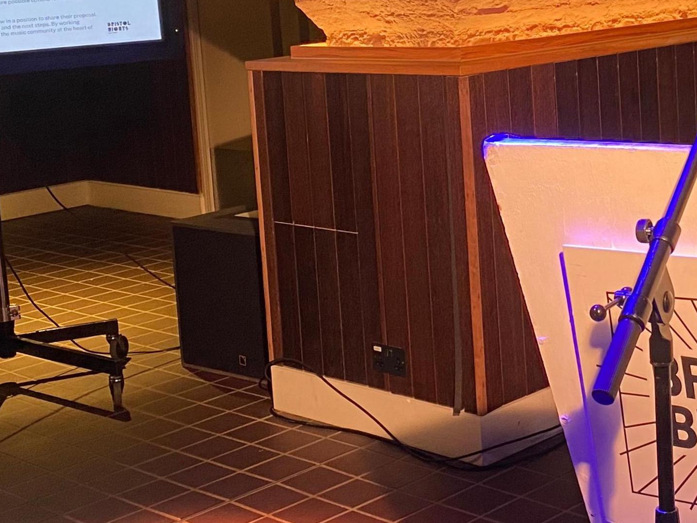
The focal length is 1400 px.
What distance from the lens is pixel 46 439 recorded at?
452cm

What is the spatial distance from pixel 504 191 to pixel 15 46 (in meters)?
3.57

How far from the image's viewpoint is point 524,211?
1424 mm

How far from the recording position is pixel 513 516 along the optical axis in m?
3.60

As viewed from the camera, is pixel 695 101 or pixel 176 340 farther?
pixel 176 340

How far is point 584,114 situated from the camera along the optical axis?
164 inches

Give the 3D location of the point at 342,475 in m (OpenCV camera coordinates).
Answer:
(-0.01, 0.60, 4.00)

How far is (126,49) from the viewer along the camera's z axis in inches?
194

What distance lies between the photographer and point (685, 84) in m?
4.50

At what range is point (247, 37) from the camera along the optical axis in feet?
24.7

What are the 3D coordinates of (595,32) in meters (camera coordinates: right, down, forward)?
(0.79, -0.74, 4.42)

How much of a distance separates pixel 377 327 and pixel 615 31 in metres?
1.24

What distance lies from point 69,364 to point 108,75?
3.62 m

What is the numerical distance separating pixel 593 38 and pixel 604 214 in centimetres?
305

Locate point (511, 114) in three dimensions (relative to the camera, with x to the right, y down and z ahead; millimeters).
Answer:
(465, -421, 3965)

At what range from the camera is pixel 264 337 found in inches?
190

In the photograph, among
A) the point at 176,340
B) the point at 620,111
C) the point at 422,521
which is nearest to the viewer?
the point at 422,521

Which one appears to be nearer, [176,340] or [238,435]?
[238,435]

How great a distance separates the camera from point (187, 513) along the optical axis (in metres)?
3.82

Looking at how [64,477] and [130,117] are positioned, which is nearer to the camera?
[64,477]

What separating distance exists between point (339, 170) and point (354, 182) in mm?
70

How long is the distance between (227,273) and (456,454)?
4.01 feet

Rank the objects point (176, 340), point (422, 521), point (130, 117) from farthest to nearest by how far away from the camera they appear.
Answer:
point (130, 117)
point (176, 340)
point (422, 521)
